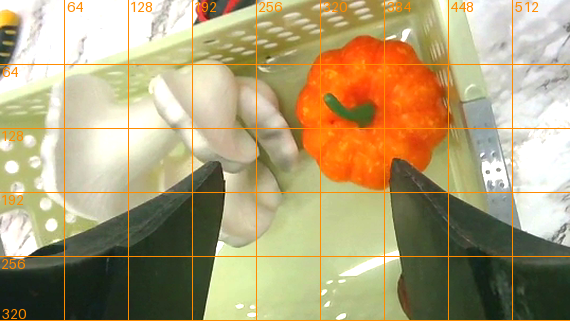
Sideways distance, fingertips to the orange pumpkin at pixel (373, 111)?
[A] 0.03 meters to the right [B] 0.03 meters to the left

A

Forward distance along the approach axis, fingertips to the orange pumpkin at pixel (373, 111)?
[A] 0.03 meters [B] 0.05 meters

B

